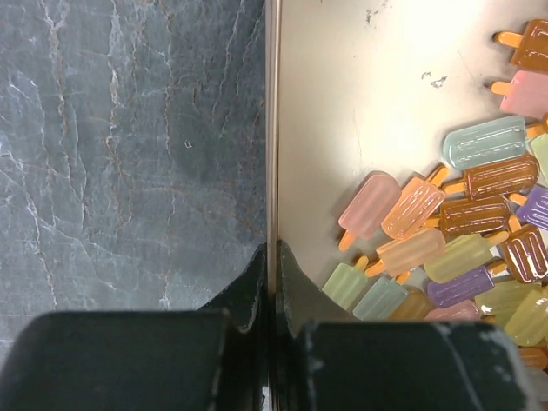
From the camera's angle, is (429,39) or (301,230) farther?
(301,230)

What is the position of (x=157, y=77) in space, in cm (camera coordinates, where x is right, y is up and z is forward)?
(-4.4, 4.8, 12.9)

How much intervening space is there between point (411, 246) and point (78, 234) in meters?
0.16

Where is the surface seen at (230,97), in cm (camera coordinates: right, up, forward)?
(-1.6, 4.1, 13.0)

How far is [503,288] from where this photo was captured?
16.4 cm

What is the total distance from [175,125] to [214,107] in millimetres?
18

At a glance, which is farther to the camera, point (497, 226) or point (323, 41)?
point (497, 226)

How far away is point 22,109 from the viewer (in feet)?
0.45

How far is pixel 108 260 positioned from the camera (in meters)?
0.16

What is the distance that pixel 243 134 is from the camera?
0.444 ft

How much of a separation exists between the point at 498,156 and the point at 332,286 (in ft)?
0.31

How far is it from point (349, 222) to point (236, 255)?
2.16 inches

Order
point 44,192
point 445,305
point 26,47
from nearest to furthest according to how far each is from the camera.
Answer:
point 26,47 < point 44,192 < point 445,305

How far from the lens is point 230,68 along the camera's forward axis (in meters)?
0.13

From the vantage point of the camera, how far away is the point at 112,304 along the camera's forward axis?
0.17m

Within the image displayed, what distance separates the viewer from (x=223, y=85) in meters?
0.13

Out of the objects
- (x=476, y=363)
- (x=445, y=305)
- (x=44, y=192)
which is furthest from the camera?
(x=445, y=305)

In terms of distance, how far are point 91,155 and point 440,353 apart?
0.484 ft

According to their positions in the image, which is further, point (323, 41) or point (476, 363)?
point (323, 41)

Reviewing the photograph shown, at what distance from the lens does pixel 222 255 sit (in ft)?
0.52

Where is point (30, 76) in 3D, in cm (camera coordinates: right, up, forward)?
(-9.4, 5.0, 13.1)

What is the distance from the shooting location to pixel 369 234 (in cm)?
16.2
